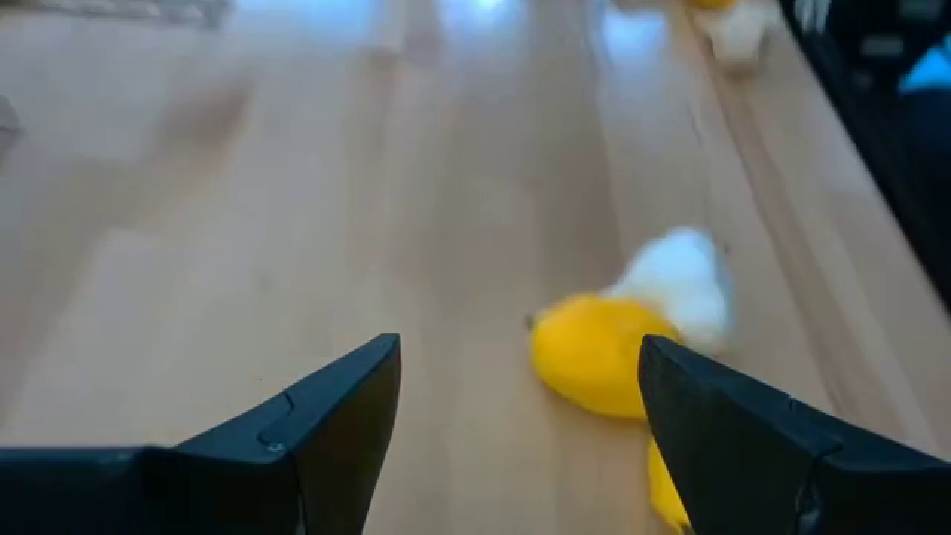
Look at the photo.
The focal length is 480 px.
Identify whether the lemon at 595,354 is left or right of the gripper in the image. The answer is right.
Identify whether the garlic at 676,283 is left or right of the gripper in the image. The answer is right.
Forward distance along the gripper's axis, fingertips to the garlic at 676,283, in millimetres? 99mm ahead.
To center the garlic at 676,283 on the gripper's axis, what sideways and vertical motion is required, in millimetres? Move 75mm right and 20mm down.
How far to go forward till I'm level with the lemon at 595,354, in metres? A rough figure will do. Roughly 0.08m ahead of the tips.
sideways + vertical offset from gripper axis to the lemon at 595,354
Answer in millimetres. It's 37mm right and 43mm down.
